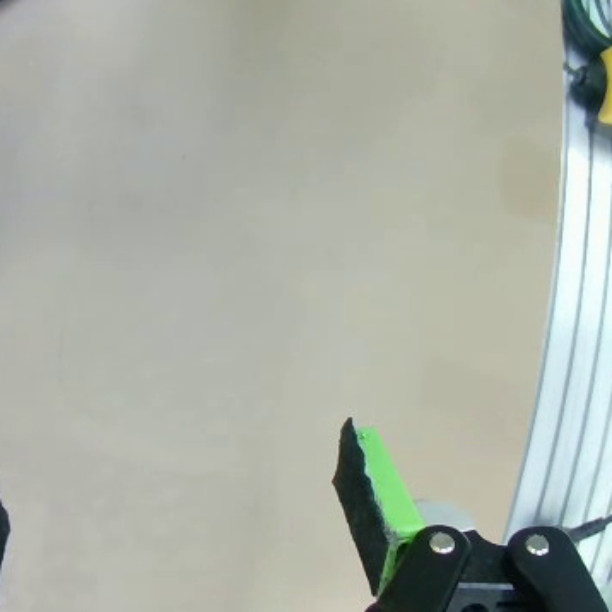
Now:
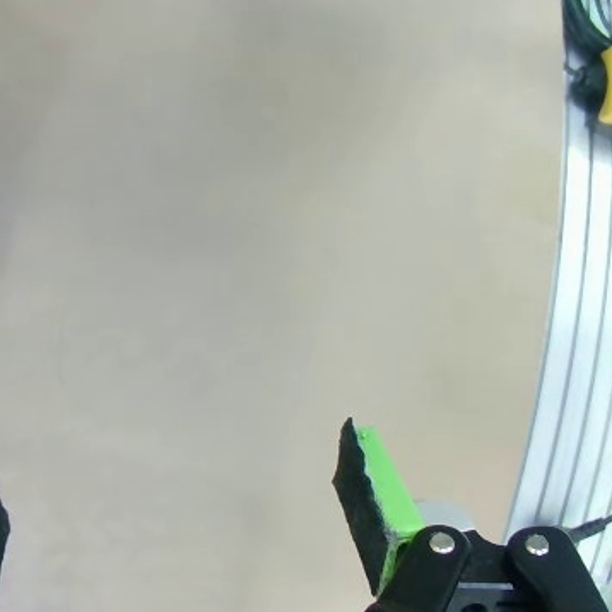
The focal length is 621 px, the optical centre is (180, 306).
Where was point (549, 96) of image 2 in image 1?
[549, 97]
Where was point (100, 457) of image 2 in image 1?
[97, 450]
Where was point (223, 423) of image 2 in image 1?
[221, 416]
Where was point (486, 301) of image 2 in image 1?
[486, 296]
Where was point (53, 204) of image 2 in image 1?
[52, 195]
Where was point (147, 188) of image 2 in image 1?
[147, 180]
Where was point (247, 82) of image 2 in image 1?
[247, 76]
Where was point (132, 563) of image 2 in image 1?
[129, 558]
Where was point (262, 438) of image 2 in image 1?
[261, 432]
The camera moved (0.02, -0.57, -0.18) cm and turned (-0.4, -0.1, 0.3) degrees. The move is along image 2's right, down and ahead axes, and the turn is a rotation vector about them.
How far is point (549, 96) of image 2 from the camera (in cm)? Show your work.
In image 1: (549, 97)
Lens distortion: too large to triangulate
Estimated depth ≈ 30.8 cm
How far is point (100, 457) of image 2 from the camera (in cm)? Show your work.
In image 1: (97, 450)
Lens distortion: small
Without the rotation = (97, 450) rotated by (0.4, 0.1, -0.3) degrees = (99, 446)
Parallax in y = 446 - 457 = -11 px
Pixels from centre = 446 - 306 = 140 px
Depth = (focal length · move down - pixels from centre · move ahead) / parallax = (621 · (-0.57) - 140 · (-0.18)) / (-11) = (-353.97 - (-25.2)) / (-11) = -328.77 / (-11) = 29.9 cm
